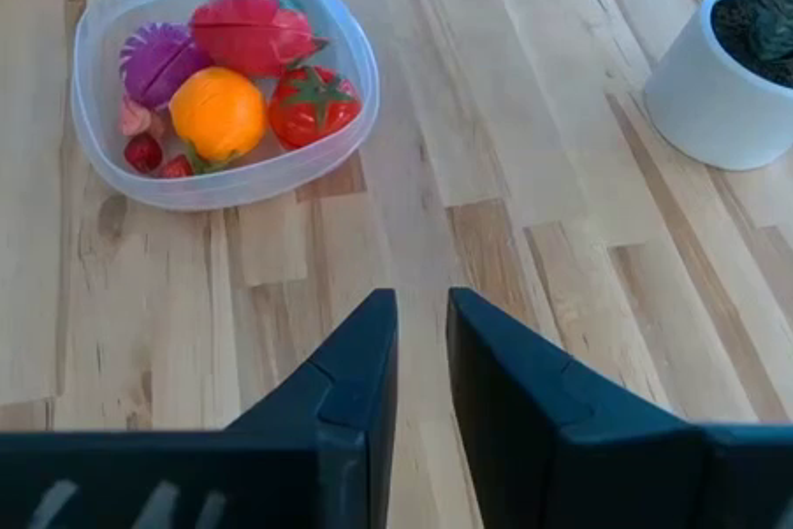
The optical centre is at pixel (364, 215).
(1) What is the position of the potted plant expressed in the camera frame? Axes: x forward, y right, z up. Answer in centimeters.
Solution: 33.5, 23.1, 9.0
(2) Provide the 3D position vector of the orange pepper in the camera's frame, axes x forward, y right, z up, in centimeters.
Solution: 32.3, -8.8, 6.1
